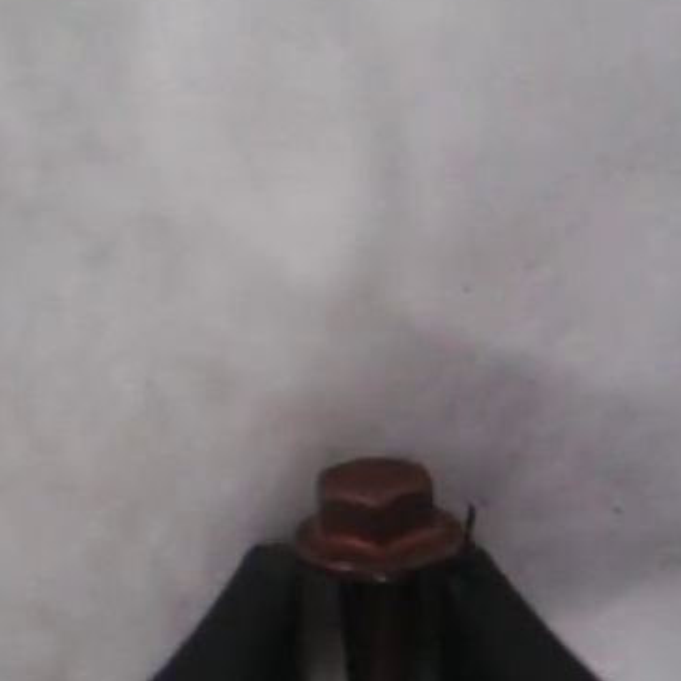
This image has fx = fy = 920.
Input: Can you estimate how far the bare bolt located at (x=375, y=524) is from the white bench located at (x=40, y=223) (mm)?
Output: Around 57 millimeters, point to point.
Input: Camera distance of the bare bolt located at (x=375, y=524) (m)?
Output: Somewhere near 0.112 meters.
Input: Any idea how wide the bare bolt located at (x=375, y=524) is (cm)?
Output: Looks like 1.8 centimeters.
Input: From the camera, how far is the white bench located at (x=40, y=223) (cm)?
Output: Depth: 11.9 centimeters.
